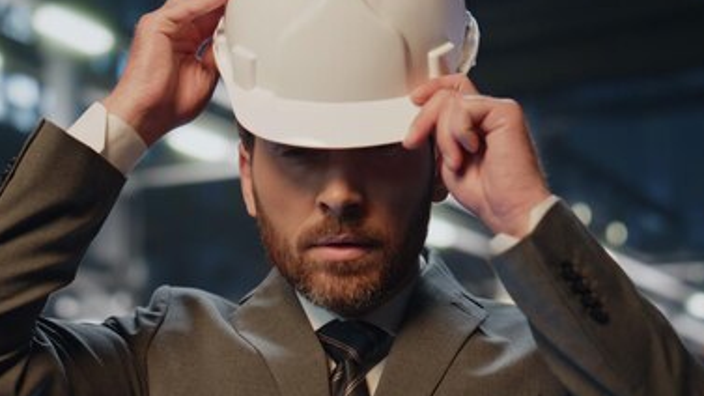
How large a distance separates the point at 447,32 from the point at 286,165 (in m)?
0.25

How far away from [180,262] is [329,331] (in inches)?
380

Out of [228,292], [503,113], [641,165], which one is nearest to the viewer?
[503,113]

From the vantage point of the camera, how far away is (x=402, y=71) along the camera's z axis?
1384 millimetres

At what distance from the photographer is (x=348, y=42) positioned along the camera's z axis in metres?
1.37

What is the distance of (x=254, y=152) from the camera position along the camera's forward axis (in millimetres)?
1442

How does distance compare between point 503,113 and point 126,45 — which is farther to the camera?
point 126,45

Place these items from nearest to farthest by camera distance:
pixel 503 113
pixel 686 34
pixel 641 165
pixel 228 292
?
pixel 503 113 < pixel 686 34 < pixel 228 292 < pixel 641 165

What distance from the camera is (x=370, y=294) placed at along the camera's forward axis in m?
1.32

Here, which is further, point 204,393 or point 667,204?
point 667,204

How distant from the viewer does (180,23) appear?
1.47m

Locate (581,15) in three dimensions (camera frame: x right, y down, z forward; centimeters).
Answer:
(119, -95, 652)

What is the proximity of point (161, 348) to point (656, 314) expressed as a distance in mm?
558

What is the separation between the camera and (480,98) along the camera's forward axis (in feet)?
4.10

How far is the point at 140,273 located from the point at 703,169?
6.66 m

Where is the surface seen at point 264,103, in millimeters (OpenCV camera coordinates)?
(-100, -107, 1412)

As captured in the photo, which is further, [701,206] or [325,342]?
[701,206]

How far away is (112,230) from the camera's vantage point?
8977mm

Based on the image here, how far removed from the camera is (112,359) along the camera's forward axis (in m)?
1.41

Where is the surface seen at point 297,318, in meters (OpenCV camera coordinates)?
(-0.06, 0.14, 1.40)

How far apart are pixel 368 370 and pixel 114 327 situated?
314 millimetres

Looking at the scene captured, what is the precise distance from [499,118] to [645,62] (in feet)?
18.3

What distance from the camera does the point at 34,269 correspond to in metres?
1.29
